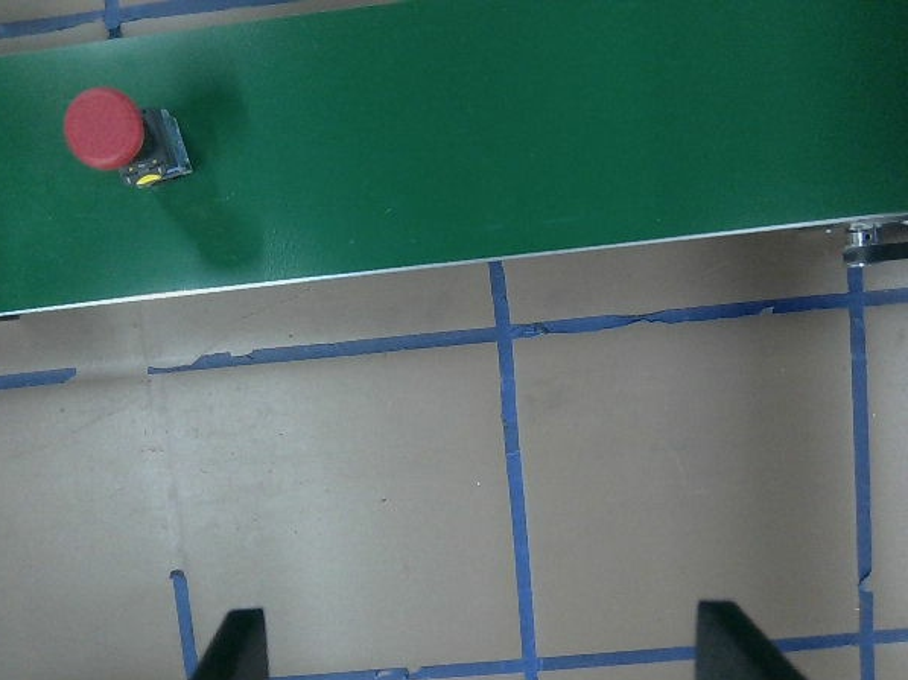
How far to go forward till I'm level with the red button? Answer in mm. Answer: 222
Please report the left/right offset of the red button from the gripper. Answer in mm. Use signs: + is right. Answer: -178
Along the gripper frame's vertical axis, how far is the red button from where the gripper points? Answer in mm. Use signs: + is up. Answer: 159
